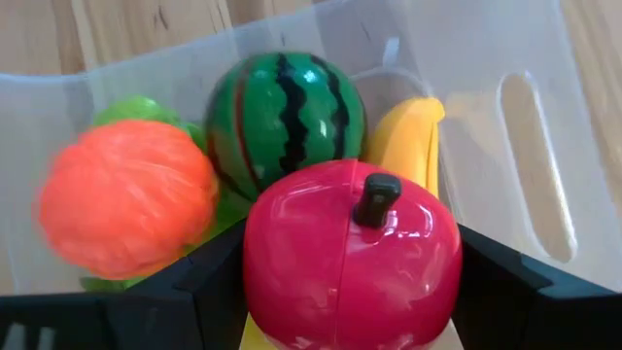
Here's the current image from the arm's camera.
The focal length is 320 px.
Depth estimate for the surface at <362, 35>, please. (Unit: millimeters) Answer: 162
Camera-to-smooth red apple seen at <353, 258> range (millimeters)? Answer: 68
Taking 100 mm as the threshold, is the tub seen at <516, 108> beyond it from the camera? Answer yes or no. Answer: Yes
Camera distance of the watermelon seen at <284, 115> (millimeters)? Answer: 89
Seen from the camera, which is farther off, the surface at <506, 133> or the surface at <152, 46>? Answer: surface at <152, 46>
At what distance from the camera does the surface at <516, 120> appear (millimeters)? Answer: 151
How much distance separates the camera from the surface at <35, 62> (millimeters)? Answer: 182
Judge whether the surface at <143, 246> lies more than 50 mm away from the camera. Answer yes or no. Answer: Yes
